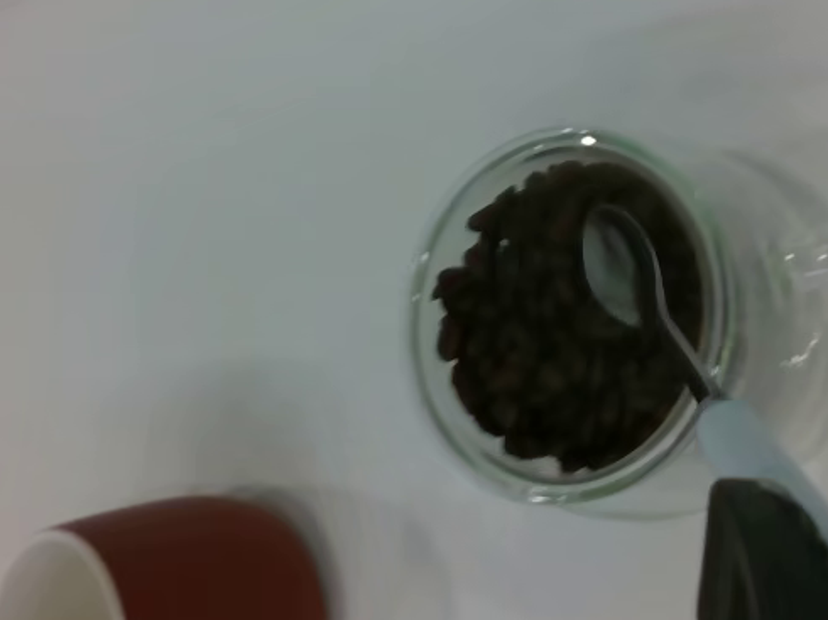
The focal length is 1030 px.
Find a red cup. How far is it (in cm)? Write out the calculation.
Position in the image: (193, 581)
Endpoints: (4, 583), (320, 583)
Span in pixels = 320 - 4 = 316 px
Physical span ≈ 10.5 cm
Depth = focal length · physical span / span in pixels = 1030 · 10.5 / 316 = 34.2 cm
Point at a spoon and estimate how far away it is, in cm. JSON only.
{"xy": [617, 274], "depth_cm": 24.0}
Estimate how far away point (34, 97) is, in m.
0.521
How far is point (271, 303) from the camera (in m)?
0.404
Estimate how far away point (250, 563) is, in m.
0.347
